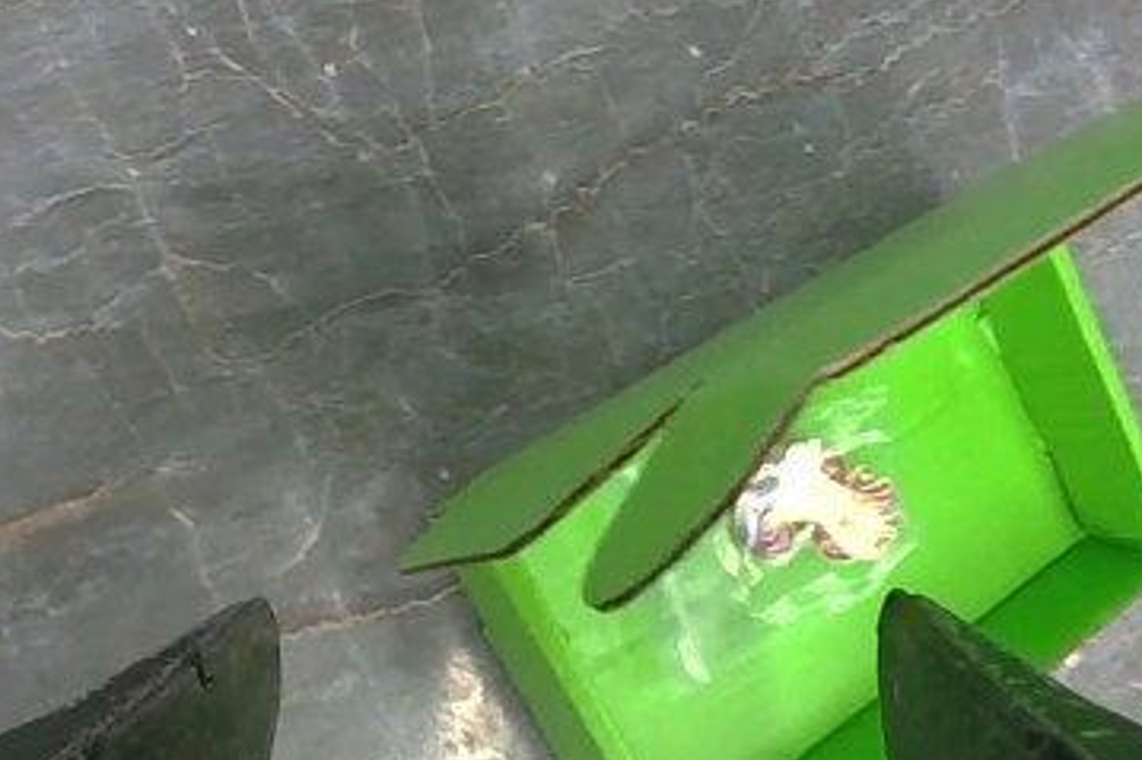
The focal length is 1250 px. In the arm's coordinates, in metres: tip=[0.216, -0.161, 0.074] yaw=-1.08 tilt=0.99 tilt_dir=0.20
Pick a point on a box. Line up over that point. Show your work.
Box: pixel (717, 739)
Spot straight below the gripper: (422, 611)
Offset right in the image ~ 0.056 m
Offset up in the image ~ -0.025 m
Image right, in the arm's axes = (cos(yaw), sin(yaw)) = (cos(-1.08), sin(-1.08)) = (0.471, -0.882)
Image up, in the arm's axes = (-sin(yaw), cos(yaw)) = (0.882, 0.471)
Move = offset right * image right + offset up * image up = 0.056 * (0.471, -0.882) + (-0.025) * (0.882, 0.471) = (0.004, -0.061) m
Goal = tip + move = (0.216, -0.161) + (0.004, -0.061) = (0.220, -0.222) m
Distance to move = sqrt(0.004**2 + (-0.061)**2) = 0.061 m
Lined up before moving (within 0.02 m)? 0.061 >= 0.02, so no
